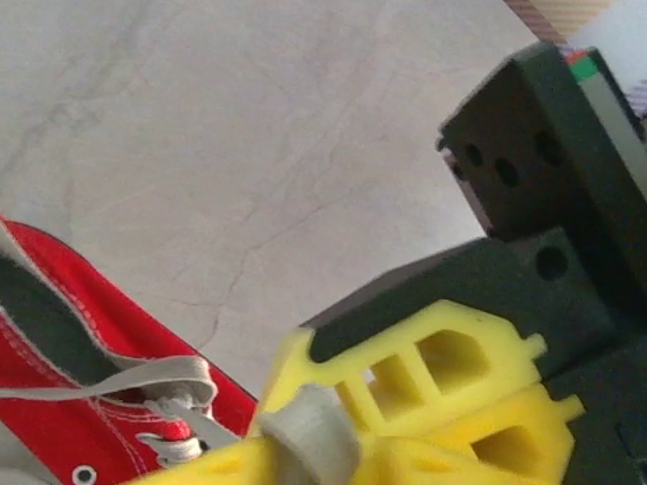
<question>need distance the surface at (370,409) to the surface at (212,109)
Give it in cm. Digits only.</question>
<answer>27</answer>
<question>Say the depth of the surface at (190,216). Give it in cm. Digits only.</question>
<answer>29</answer>
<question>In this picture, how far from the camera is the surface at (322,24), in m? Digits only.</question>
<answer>0.40</answer>
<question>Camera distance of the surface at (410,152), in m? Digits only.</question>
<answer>0.40</answer>
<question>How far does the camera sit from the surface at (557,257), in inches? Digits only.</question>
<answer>4</answer>
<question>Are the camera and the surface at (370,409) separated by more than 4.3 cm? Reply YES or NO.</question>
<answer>YES.</answer>
